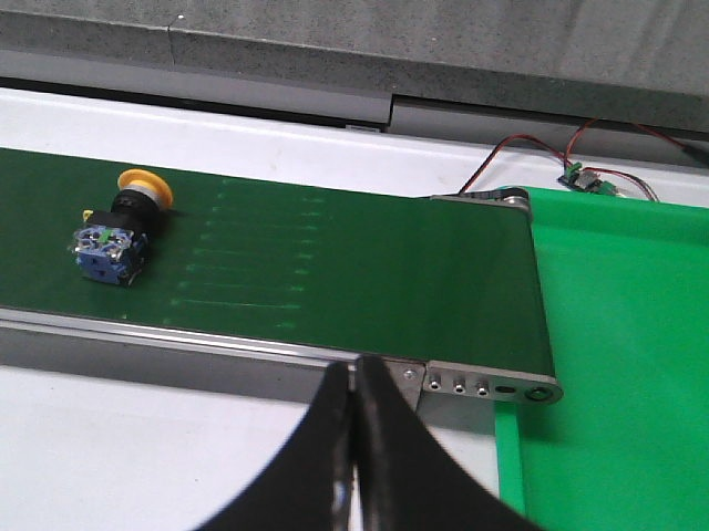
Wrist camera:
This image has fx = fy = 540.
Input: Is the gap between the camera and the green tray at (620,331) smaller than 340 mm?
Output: No
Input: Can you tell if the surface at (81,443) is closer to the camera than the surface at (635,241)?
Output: Yes
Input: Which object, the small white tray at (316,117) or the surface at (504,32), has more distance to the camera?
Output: I don't see the small white tray anywhere in the frame.
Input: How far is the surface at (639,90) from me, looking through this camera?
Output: I'd say 518 mm.
